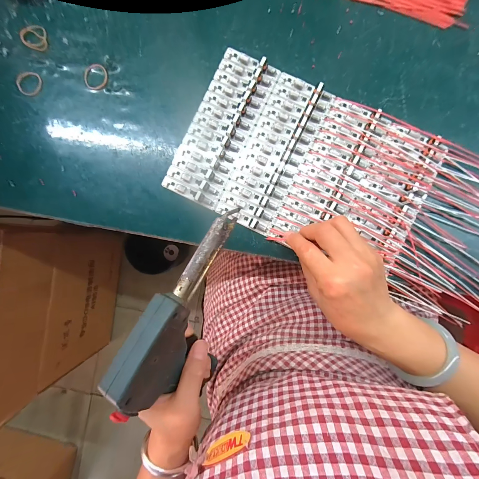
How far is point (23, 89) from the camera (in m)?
0.30
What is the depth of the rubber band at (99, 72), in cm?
29.3
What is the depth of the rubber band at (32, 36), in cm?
29.9
